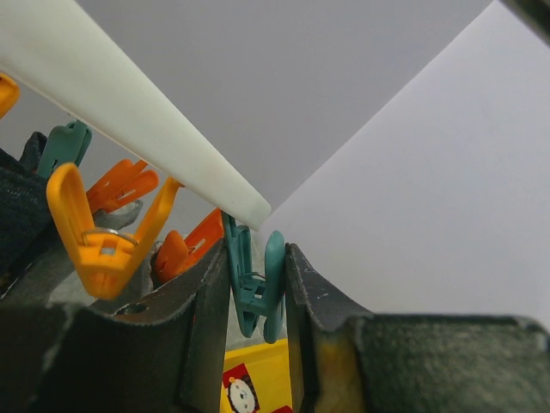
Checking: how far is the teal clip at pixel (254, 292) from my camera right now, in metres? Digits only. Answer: 0.141
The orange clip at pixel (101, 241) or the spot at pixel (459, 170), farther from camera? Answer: spot at pixel (459, 170)
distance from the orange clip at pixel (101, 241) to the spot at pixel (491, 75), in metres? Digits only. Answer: 0.781
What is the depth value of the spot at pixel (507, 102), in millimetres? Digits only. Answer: 643
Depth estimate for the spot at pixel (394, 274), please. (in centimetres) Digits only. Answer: 76.9
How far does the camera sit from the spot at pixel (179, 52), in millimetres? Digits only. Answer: 422
